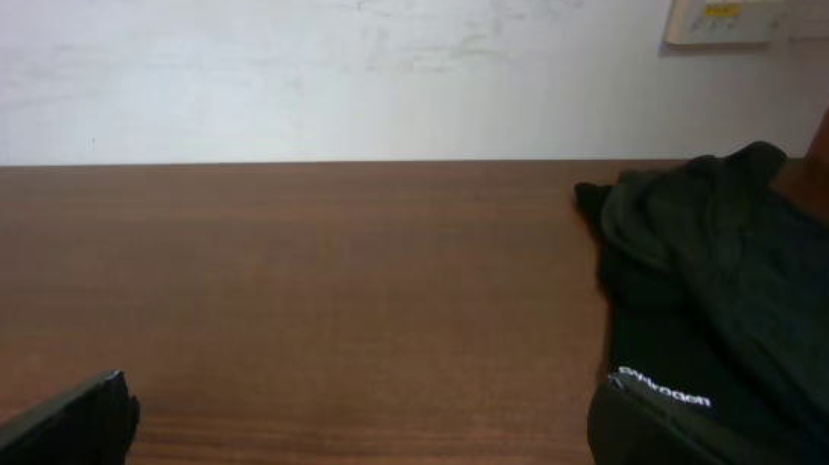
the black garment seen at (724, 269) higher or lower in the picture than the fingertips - higher
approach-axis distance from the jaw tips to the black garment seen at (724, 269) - 10.1 inches
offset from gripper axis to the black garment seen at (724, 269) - 11.0 inches right / 4.8 inches down
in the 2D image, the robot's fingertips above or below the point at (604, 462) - above
